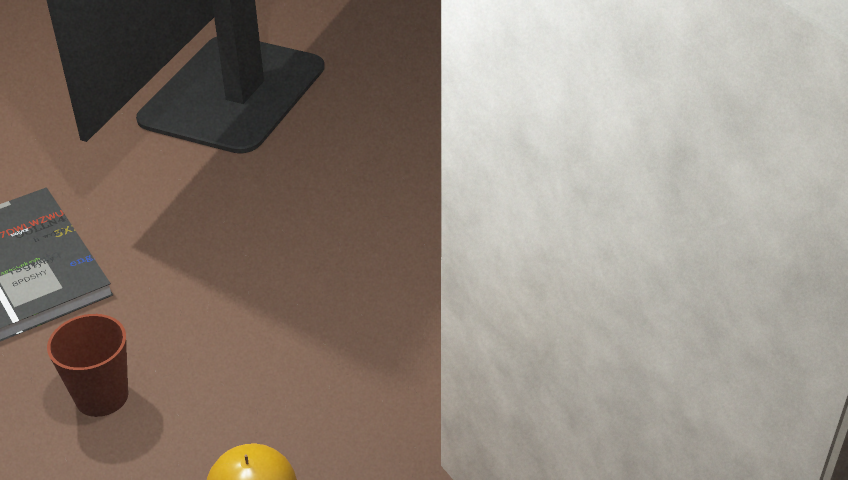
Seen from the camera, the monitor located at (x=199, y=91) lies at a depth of 155 cm.
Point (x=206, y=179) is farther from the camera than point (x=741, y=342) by 76 cm.
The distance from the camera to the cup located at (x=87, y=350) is 118 cm.
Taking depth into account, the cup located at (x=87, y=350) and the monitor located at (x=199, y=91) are 48 cm apart.
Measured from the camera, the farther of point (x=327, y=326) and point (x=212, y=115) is point (x=212, y=115).
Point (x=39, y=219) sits 135 cm from the camera.
